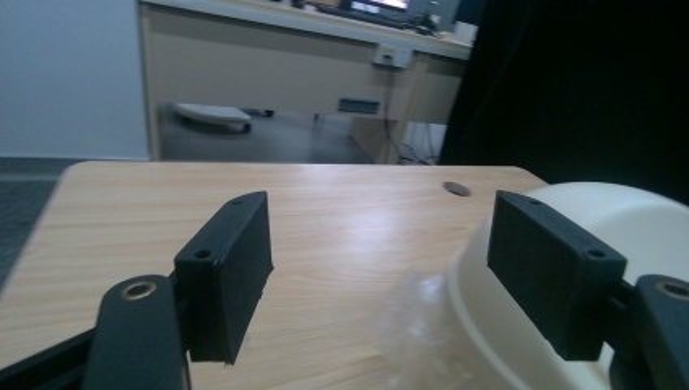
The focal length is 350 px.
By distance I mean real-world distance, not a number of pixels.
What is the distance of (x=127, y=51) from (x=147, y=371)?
145.9 cm

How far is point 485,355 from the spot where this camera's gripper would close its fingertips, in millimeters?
88

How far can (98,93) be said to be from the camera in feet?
4.07

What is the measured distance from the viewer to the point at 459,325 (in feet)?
0.55

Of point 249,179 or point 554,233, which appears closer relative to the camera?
point 554,233

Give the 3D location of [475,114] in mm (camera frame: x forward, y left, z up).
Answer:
(1553, -576, 356)

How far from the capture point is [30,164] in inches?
50.76

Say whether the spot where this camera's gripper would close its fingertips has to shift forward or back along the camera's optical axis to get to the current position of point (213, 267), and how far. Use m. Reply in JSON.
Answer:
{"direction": "back", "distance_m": 0.048}

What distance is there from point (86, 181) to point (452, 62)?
1.66 meters

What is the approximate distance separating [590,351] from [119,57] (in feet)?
4.89

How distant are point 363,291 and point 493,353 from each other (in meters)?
0.20

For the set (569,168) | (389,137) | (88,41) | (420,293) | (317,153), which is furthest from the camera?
(317,153)

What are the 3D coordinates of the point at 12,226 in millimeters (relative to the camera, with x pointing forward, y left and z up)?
(1107, 1051, -99)

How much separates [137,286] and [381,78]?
166.7cm

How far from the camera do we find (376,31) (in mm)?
1496

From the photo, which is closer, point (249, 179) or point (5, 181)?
point (249, 179)

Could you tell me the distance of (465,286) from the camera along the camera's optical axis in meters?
0.17

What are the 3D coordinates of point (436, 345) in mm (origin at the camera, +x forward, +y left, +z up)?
(183, -48, -78)

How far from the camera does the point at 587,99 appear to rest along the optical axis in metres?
1.30

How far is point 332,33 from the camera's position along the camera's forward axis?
56.49 inches

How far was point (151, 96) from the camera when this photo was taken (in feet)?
4.33

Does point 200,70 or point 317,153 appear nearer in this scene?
point 200,70

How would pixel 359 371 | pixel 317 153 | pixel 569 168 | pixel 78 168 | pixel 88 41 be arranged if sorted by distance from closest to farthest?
1. pixel 359 371
2. pixel 78 168
3. pixel 88 41
4. pixel 569 168
5. pixel 317 153

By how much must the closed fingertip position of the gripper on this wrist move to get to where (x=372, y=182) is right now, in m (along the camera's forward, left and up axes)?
(0.439, -0.034, 0.027)

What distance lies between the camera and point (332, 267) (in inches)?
14.51

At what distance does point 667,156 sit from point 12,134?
7.099ft

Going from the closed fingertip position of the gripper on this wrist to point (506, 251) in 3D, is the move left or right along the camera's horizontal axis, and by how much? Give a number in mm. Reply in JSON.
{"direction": "right", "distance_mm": 34}
